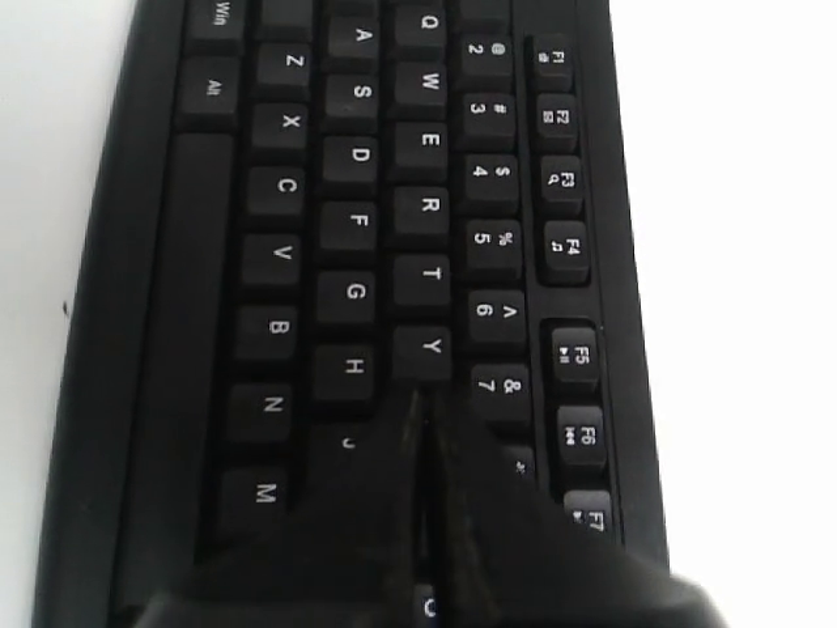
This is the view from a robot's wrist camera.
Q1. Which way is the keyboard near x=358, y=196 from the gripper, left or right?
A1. left

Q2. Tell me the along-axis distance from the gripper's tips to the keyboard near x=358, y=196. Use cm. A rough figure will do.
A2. 7 cm

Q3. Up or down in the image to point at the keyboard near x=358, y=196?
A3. up

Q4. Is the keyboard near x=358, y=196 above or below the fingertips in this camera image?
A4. above

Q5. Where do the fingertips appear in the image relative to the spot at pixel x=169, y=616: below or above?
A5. above

